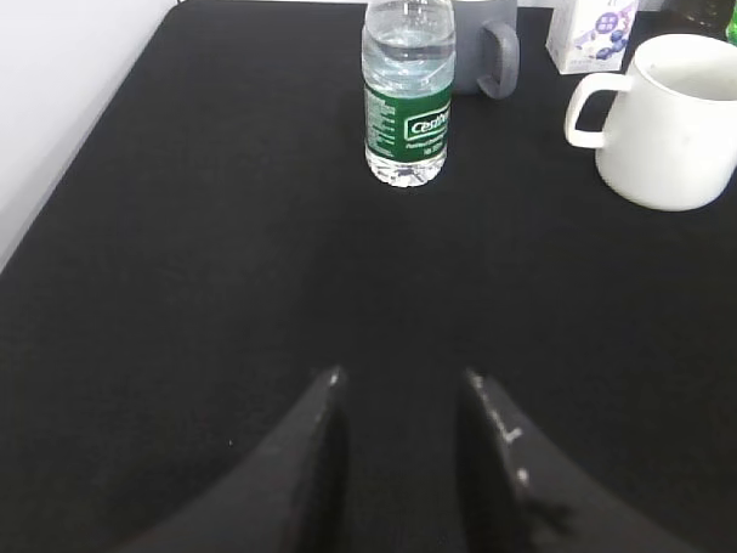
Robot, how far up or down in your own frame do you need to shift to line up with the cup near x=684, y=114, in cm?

up by 2.3 centimeters

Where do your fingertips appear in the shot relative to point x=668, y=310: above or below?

below

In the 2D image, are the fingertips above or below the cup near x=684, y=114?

below

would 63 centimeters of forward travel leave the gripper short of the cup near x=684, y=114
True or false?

false

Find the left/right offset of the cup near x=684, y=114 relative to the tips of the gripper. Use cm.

right by 17.4 centimeters

